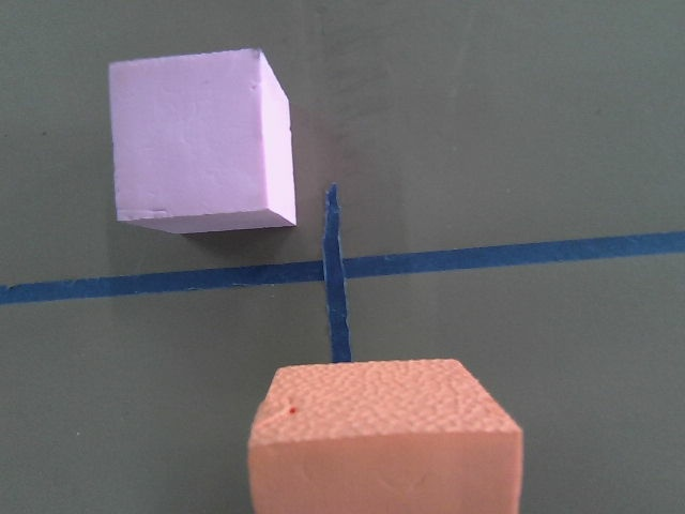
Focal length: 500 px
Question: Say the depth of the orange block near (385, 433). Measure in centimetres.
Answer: 10.0 centimetres

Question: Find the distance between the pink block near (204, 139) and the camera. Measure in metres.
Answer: 0.188 metres

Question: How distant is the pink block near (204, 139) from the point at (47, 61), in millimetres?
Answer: 134 millimetres

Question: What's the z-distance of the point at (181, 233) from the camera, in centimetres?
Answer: 24.7 centimetres

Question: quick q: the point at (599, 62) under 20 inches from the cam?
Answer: yes

